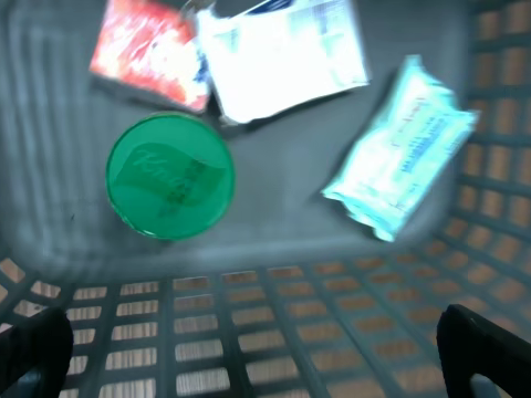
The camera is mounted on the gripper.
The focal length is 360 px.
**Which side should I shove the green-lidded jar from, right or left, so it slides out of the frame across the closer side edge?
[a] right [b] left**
[a] right

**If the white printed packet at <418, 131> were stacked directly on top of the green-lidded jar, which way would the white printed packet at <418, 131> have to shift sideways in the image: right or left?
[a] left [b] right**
[a] left

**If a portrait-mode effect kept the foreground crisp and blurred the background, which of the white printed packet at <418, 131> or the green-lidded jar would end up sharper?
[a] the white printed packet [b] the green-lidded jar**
[b] the green-lidded jar

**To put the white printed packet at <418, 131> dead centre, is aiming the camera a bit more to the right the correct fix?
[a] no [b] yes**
[b] yes

